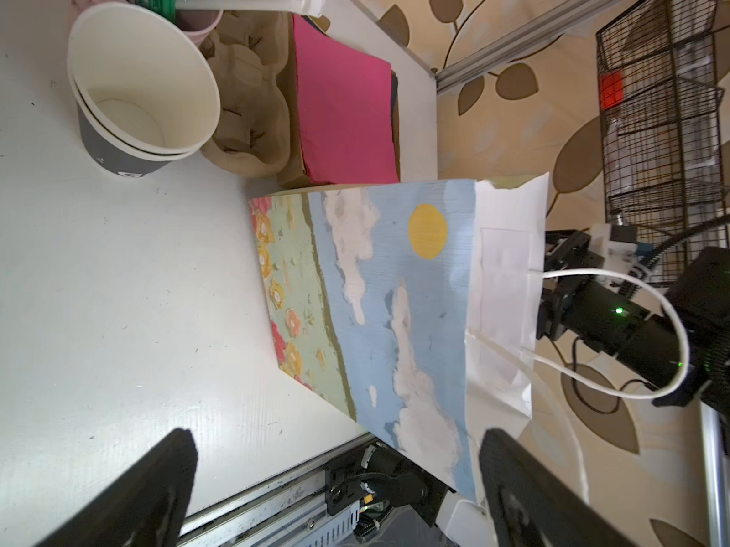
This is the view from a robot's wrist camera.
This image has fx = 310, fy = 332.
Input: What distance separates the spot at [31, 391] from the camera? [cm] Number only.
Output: 22.5
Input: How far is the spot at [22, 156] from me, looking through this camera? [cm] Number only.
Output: 22.6
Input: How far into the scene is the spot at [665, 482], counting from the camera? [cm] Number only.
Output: 52.6
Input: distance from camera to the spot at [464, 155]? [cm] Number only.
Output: 77.6
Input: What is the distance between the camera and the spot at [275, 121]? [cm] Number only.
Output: 34.6
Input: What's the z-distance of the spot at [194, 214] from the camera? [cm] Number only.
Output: 32.4
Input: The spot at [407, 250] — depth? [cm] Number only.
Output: 19.8
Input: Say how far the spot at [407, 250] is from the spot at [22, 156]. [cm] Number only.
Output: 31.7
